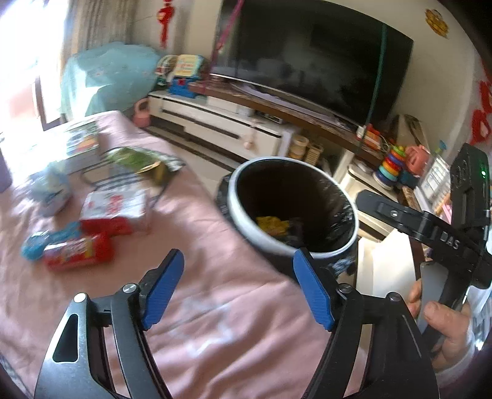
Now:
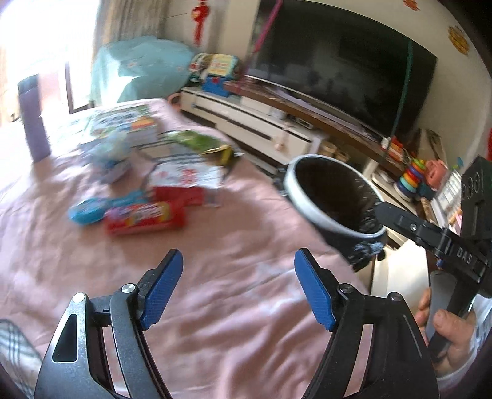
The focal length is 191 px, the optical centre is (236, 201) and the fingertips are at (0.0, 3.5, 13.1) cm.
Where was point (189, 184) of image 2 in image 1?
[114, 213]
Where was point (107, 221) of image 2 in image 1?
[46, 258]
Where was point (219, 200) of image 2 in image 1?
[144, 228]
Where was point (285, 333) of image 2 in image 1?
[218, 372]
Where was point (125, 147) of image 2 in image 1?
[60, 177]
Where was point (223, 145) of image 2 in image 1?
[156, 162]
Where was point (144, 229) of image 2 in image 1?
[75, 265]
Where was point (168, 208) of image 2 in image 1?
[91, 244]
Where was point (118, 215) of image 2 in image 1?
[53, 253]
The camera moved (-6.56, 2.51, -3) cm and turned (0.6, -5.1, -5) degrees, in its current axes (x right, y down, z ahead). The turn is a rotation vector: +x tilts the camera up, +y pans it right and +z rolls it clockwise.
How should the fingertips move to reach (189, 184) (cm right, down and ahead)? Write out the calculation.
Same point in image 1: (114, 213)
Lens distortion: too large to triangulate
Estimated depth: about 22.1 cm
Right of the camera: about -5.6 cm
Down from the camera: about -2.1 cm
Offset = (right, down, depth) - fingertips = (-5.6, -2.1, 22.1) - (0.0, 3.5, 13.1) = (-5.6, -5.6, 9.0) cm
Between the fingers? no
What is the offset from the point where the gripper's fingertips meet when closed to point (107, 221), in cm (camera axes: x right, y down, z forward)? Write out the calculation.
Same point in image 1: (46, 258)
Lens distortion: too large to triangulate
Estimated depth: about 16.6 cm
Right of the camera: about -13.5 cm
Down from the camera: about 2.0 cm
Offset = (right, down, depth) - fingertips = (-13.5, 2.0, 16.6) - (0.0, 3.5, 13.1) = (-13.5, -1.5, 3.5) cm
Between the fingers? no
